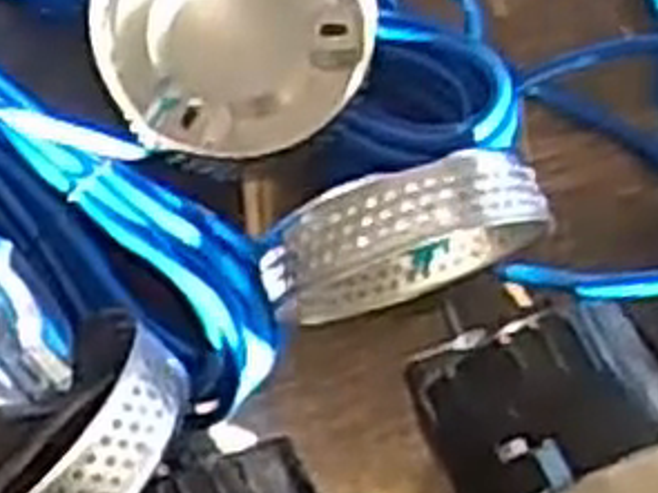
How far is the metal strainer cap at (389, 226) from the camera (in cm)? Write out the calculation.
Opposite edges: (261, 281), (540, 187)
True size: about 10.9 cm
Size in pixels = sqrt((540 - 261)^2 + (281 - 187)^2) = 294 px
Focal length: about 1550 px
Distance = focal length * true size / size in pixels = 1550 * 10.9 / 294 = 57.5 cm
